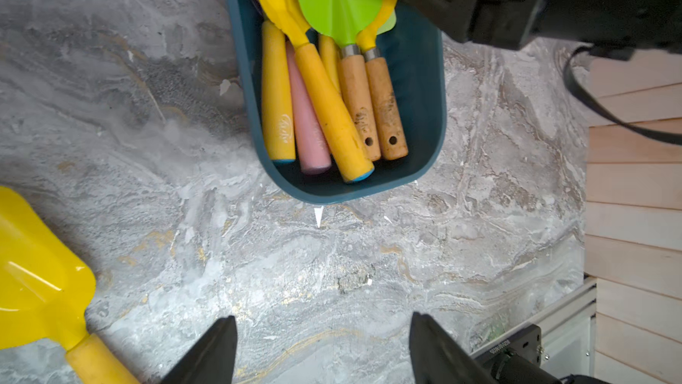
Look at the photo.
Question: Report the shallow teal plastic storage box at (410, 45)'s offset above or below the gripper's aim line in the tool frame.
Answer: The TCP, moving up or down in the gripper's frame to center on the shallow teal plastic storage box at (410, 45), needs to go 8.4 centimeters up.

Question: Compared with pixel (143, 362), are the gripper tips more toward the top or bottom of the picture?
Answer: The gripper tips are nearer the top of the picture than pixel (143, 362).

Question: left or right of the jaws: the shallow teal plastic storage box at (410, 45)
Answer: For alignment with the shallow teal plastic storage box at (410, 45), the direction of travel is right.

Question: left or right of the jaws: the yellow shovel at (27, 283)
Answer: For alignment with the yellow shovel at (27, 283), the direction of travel is left.

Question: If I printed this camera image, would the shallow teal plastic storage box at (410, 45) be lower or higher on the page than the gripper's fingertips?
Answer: In the camera image, the shallow teal plastic storage box at (410, 45) appears higher than the gripper's fingertips.

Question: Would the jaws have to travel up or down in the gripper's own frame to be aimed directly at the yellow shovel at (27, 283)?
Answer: For pointing at the yellow shovel at (27, 283), the required vertical shift in gripper coordinates is down.

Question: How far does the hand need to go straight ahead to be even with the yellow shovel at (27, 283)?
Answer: The forward offset of the yellow shovel at (27, 283) from the gripper's fingertips along the tool axis is 4.6 centimeters.

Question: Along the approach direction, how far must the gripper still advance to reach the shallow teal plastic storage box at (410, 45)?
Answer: Moving straight along its axis, the tool tip reaches the level of the shallow teal plastic storage box at (410, 45) after 17.9 centimeters.

